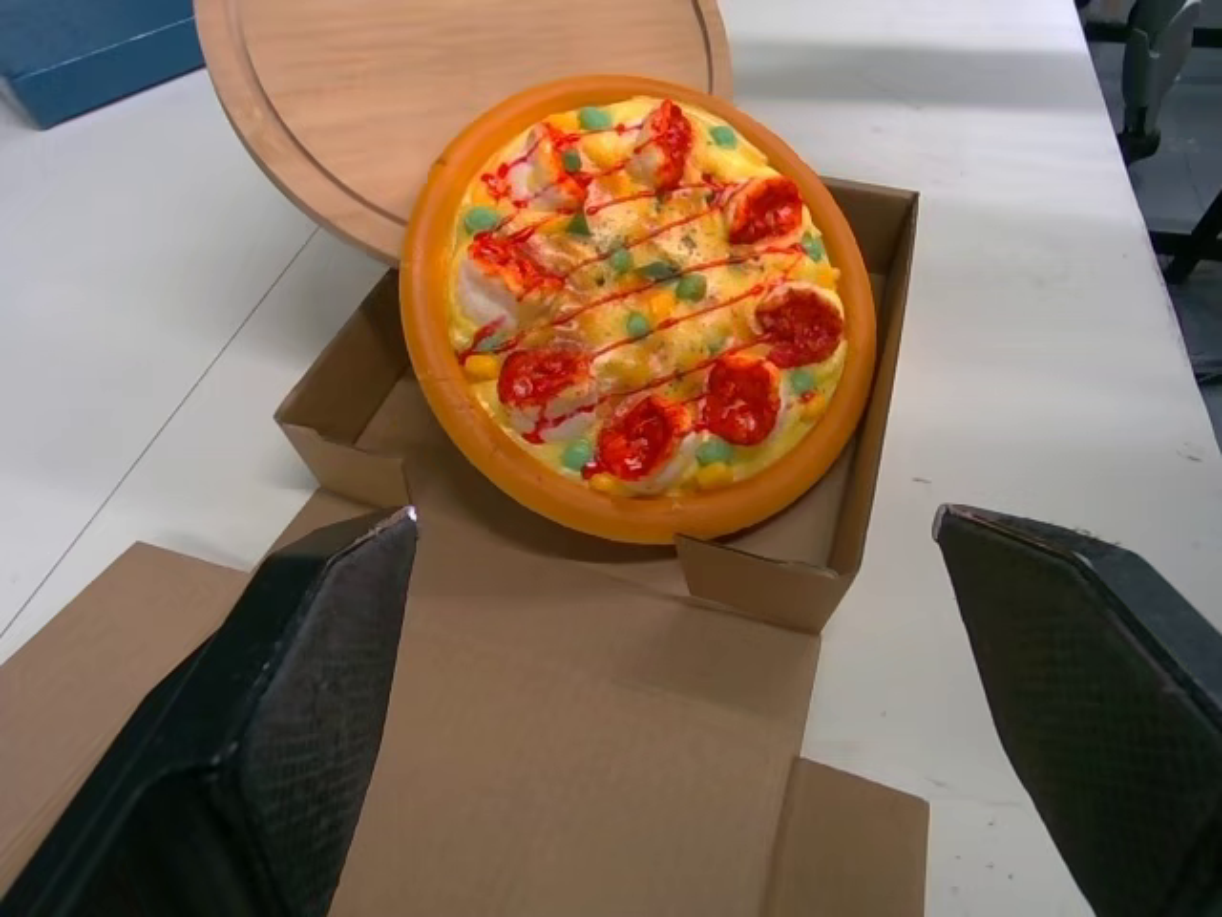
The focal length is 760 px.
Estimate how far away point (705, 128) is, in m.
0.276
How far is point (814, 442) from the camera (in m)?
0.260
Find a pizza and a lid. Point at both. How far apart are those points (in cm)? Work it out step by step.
Pizza: pixel (646, 314), depth: about 25.3 cm
Lid: pixel (346, 94), depth: about 26.9 cm
Offset in the image plane: about 13.4 cm
Depth offset = 26.9 - 25.3 = 1.6 cm
Straight-line distance = sqrt(offset in the image plane^2 + depth offset^2) = sqrt(13.4^2 + 1.6^2) = 13.5 cm
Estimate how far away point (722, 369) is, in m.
0.253
